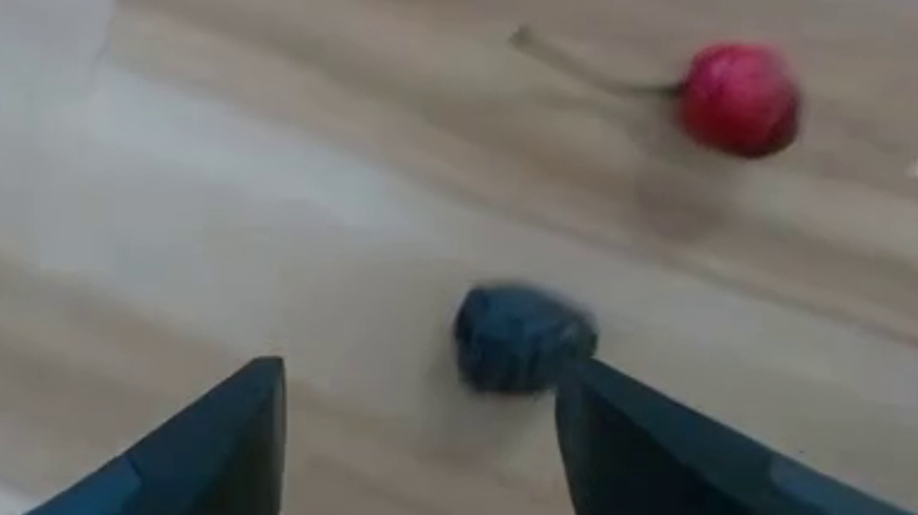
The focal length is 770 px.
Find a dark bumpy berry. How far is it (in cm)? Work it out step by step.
Position in the image: (525, 335)
Endpoints: (456, 339), (596, 339)
Apparent size = 596 - 456 = 140 px
Real size ~ 2.9 cm
Distance from the camera = focal length * real size / apparent size = 770 * 2.9 / 140 = 15.9 cm
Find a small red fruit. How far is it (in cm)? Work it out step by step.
Position in the image: (741, 98)
Endpoints: (738, 43), (738, 155)
Apparent size = 155 - 43 = 112 px
Real size ~ 2.1 cm
Distance from the camera = focal length * real size / apparent size = 770 * 2.1 / 112 = 14.4 cm
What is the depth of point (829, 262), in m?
0.158
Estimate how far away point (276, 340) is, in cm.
17.8
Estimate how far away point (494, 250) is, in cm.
16.8
